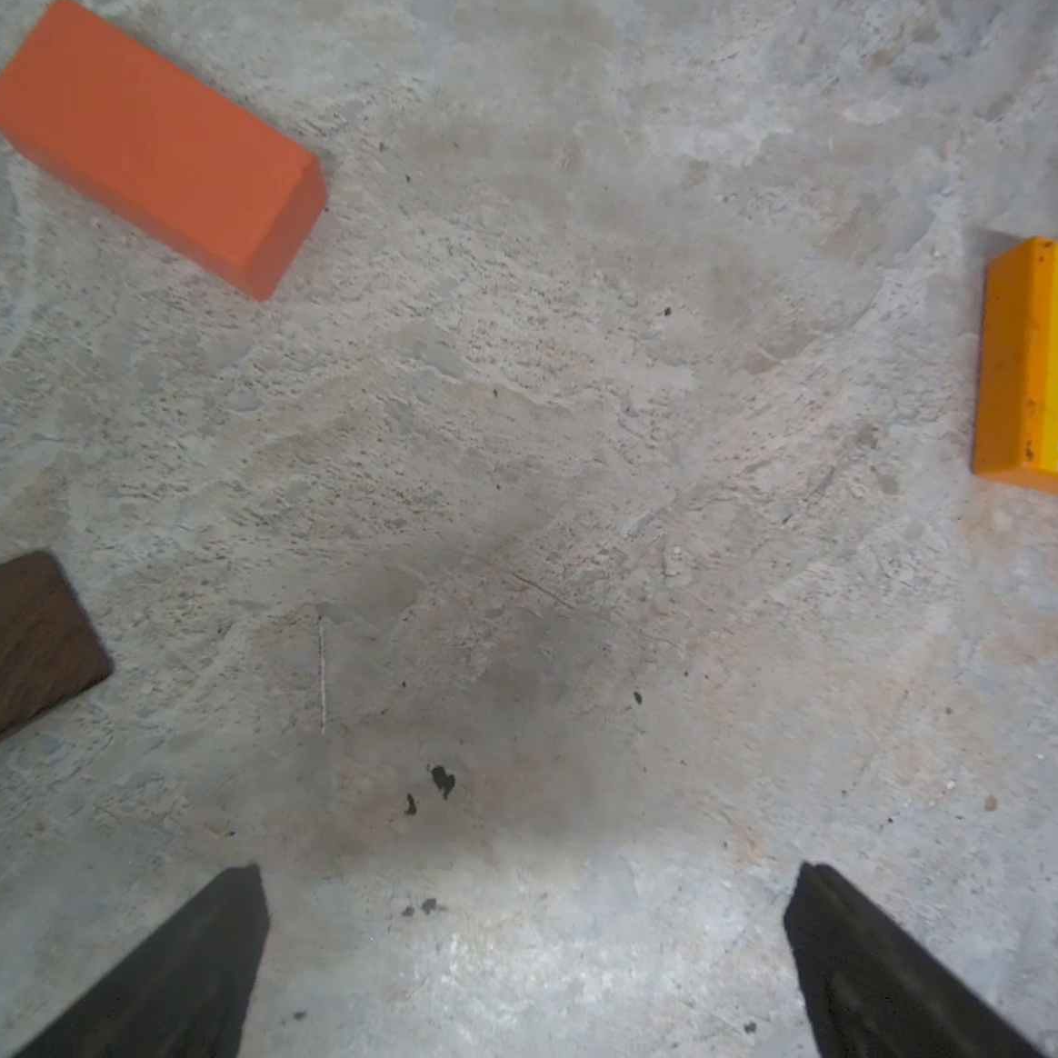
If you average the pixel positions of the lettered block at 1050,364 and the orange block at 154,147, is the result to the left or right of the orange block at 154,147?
right
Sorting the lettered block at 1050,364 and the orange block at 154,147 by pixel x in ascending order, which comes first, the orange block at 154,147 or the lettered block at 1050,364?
the orange block
